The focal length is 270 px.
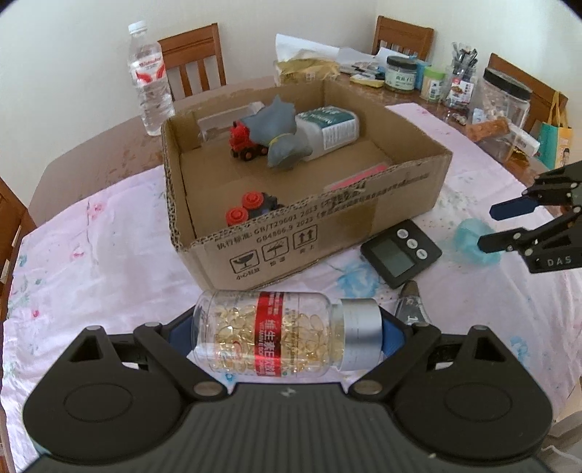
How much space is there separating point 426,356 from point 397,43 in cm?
155.6

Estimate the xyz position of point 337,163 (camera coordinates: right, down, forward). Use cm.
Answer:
(5.7, -9.2, 29.6)

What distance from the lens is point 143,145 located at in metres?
0.41

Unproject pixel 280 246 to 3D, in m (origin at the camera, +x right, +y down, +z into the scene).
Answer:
(-0.005, 0.001, 0.194)

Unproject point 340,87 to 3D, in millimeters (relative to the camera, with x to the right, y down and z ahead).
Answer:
(75, -224, 333)

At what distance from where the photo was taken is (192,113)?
1.022ft

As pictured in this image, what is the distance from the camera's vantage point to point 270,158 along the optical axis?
10.05 inches

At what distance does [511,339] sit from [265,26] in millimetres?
1403

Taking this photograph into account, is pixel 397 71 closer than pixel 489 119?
No

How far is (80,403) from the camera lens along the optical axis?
0.04m

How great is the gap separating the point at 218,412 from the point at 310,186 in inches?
9.76

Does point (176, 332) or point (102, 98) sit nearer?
point (176, 332)

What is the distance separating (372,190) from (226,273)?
12.3 centimetres

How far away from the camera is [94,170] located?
14.86 inches

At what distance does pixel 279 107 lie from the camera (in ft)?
0.82

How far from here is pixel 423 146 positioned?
0.24 metres

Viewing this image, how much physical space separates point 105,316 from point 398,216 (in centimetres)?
29.0

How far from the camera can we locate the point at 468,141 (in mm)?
365

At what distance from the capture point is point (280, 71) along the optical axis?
18.23 inches

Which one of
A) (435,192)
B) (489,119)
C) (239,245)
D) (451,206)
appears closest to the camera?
(239,245)

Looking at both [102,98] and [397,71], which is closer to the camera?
[397,71]

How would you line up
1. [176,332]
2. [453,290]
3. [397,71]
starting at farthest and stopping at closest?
1. [397,71]
2. [453,290]
3. [176,332]

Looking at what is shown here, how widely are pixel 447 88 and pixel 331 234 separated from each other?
511mm
